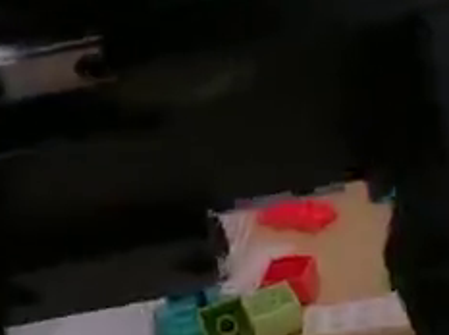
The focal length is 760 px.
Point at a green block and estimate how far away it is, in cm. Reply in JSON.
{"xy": [274, 307], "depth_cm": 48.5}
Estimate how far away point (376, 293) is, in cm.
50.1
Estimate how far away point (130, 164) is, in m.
0.14
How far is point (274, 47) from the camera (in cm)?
12.2
